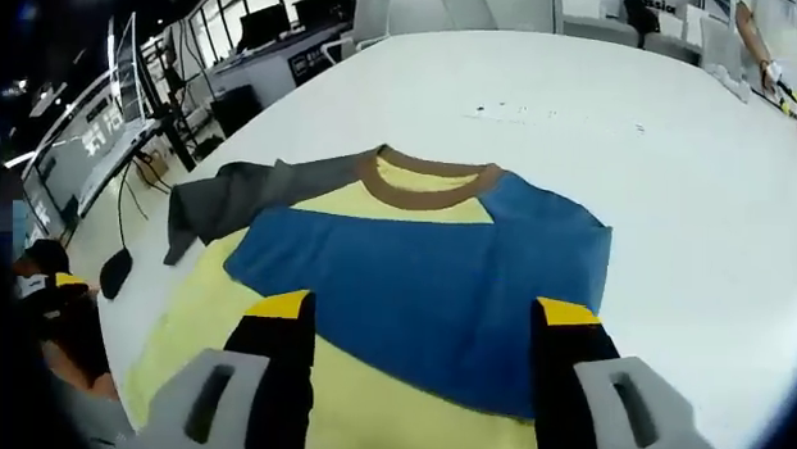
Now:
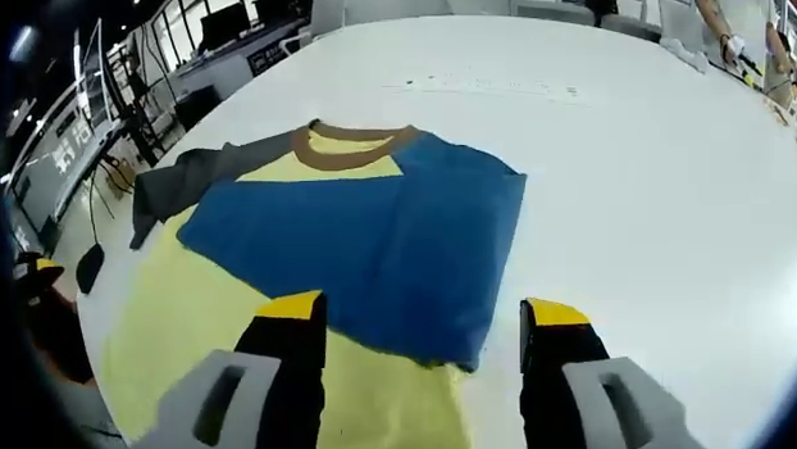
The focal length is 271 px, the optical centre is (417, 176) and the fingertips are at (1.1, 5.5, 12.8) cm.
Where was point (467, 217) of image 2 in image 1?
[560, 275]
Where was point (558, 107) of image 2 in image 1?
[626, 145]
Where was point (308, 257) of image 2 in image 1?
[390, 310]
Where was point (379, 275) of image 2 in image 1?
[474, 336]
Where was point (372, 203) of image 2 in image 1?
[460, 253]
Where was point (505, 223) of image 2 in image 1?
[596, 282]
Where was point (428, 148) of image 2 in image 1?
[515, 192]
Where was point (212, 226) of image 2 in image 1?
[265, 258]
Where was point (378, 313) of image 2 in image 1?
[475, 373]
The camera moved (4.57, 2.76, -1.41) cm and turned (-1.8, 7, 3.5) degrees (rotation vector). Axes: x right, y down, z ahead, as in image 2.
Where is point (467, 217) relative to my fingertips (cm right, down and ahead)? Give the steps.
In image 1: (560, 275)
Lens distortion: too large to triangulate
Depth ~ 18.1 cm
Right of the camera = (x - centre x) * depth / focal length = (467 - 417) * 18.1 / 271 = 3.3 cm
Down from the camera = (y - centre y) * depth / focal length = (217 - 176) * 18.1 / 271 = 2.7 cm
Offset = (right, down, depth) - fingertips = (3.3, 2.7, 18.1) - (1.1, 5.5, 12.8) = (2.2, -2.8, 5.3) cm
Between the fingers? no
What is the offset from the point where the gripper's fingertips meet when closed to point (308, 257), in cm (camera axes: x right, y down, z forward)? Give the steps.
In image 1: (390, 310)
Lens distortion: too large to triangulate
Depth ~ 17.1 cm
Right of the camera ~ -7.6 cm
Down from the camera ~ 5.6 cm
Offset = (right, down, depth) - fingertips = (-7.6, 5.6, 17.1) - (1.1, 5.5, 12.8) = (-8.7, 0.1, 4.3) cm
Between the fingers? no
